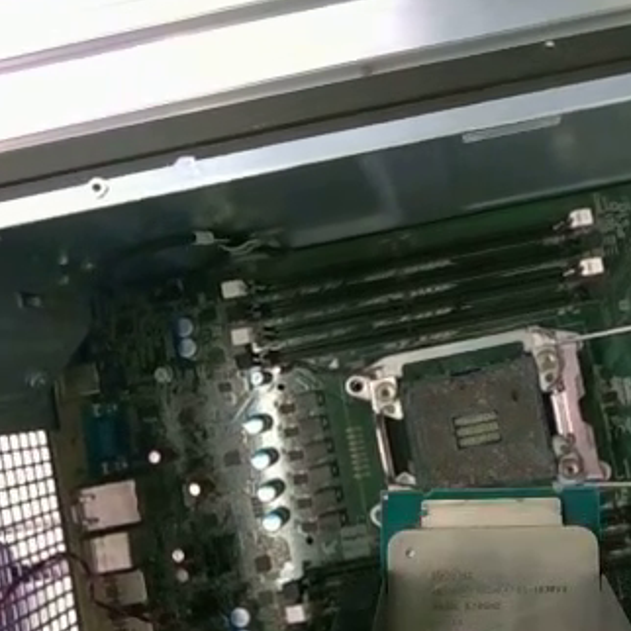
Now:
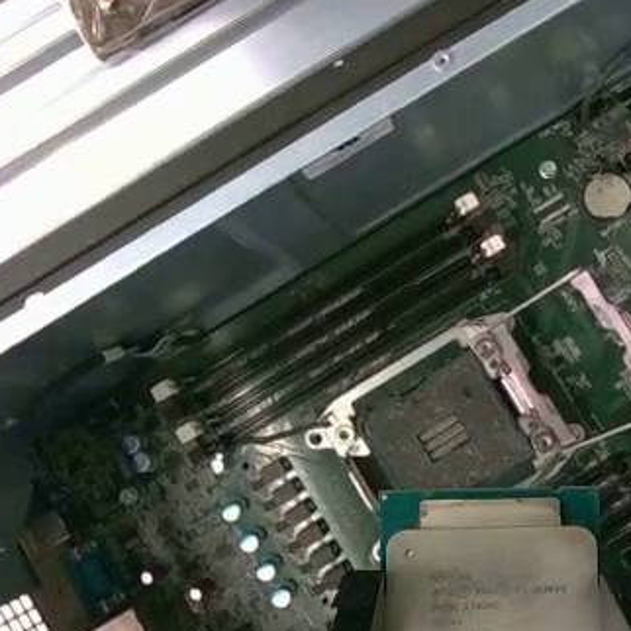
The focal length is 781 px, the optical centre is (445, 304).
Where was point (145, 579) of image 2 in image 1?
[153, 457]
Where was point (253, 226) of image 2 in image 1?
[390, 168]
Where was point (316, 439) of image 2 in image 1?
[356, 387]
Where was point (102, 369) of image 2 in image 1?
[188, 248]
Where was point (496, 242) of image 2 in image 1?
[596, 264]
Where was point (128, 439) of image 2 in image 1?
[182, 322]
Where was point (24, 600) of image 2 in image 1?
[40, 436]
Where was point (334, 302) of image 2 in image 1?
[420, 265]
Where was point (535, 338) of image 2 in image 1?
[597, 368]
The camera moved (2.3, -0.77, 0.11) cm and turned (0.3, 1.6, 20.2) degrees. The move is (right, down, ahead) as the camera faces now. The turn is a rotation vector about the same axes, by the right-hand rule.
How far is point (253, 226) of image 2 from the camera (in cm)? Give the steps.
Match in image 1: (390, 168)
Lens distortion: small
Without the rotation = (390, 168) rotated by (-0.3, -1.6, -20.2) degrees = (326, 203)
Parallax in x = 326 - 253 = 73 px
Pixels from centre = 326 - 445 = -119 px
Depth = (focal length × move right - pixels from centre × move ahead) / parallax = (781 × 2.3 - (-119) × 0.11) / 73 = (1796.3 - (-13.09)) / 73 = 1809.39 / 73 = 24.8 cm
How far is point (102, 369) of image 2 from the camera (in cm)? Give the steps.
Match in image 1: (188, 248)
Lens distortion: small
Without the rotation = (188, 248) rotated by (-0.3, -1.6, -20.2) degrees = (161, 348)
Parallax in x = 161 - 102 = 59 px
Pixels from centre = 161 - 445 = -284 px
Depth = (focal length × move right - pixels from centre × move ahead) / parallax = (781 × 2.3 - (-284) × 0.11) / 59 = (1796.3 - (-31.24)) / 59 = 1827.54 / 59 = 31.0 cm
